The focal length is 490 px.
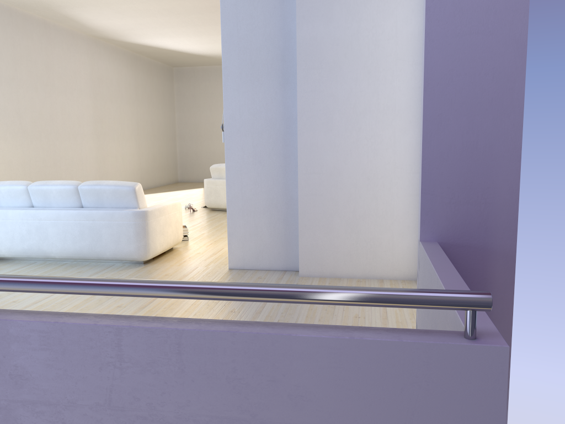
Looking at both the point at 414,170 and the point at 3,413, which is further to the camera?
the point at 414,170

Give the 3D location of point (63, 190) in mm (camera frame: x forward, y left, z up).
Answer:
(5056, 2261, 225)

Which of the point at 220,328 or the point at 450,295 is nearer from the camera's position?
the point at 450,295

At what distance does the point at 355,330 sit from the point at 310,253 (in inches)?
129

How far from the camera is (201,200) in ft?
35.1

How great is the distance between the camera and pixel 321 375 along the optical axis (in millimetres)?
1147

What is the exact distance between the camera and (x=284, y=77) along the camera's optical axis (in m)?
4.44

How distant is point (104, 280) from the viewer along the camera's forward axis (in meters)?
1.24

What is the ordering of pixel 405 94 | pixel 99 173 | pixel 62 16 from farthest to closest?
1. pixel 99 173
2. pixel 62 16
3. pixel 405 94

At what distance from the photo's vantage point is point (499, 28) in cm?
200

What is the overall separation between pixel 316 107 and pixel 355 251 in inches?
51.6

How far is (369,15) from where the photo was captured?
13.3ft

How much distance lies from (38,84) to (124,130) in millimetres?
3270

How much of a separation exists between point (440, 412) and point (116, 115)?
11.9 meters

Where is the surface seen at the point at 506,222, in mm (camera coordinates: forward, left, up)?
(2105, -965, -44)

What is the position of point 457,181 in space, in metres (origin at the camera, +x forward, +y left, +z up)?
(2.12, -0.76, 0.13)

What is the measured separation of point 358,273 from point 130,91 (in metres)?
9.99

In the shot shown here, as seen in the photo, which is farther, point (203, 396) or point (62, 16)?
point (62, 16)

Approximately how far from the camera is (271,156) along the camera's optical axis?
4.56 metres

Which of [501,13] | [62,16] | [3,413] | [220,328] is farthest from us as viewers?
[62,16]

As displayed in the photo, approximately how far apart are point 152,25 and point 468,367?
10059mm

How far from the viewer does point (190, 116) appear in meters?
15.4

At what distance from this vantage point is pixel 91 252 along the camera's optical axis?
5020 mm
